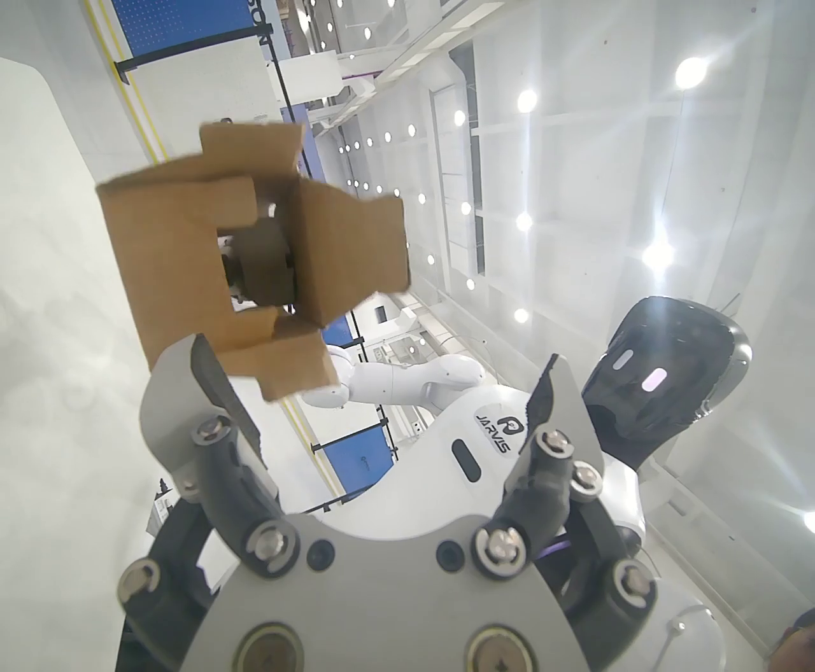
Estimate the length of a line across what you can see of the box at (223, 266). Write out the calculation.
Real span: about 11.7 cm
Opposite edges: (127, 294), (403, 217)
Span in pixels = sqrt((403 - 127)^2 + (294 - 217)^2) = 287 px
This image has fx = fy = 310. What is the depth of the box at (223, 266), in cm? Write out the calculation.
Depth = focal length * real span / span in pixels = 310 * 11.7 / 287 = 12.6 cm
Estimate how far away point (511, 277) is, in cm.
525.3
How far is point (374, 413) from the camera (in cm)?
377.2
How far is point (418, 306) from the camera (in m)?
7.484
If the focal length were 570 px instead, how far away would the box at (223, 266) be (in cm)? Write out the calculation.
Depth = focal length * real span / span in pixels = 570 * 11.7 / 287 = 23.2 cm
